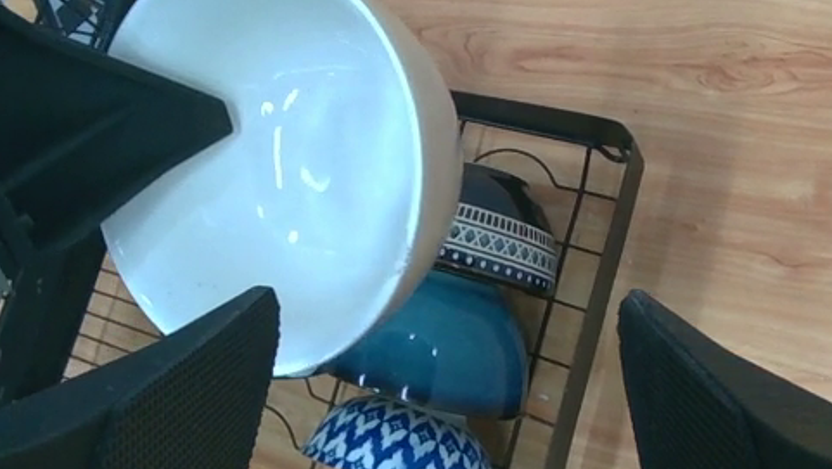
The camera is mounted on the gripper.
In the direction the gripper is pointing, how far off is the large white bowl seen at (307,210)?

3.1 inches.

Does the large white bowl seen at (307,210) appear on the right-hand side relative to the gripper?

No.

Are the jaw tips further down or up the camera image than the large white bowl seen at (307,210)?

Down.

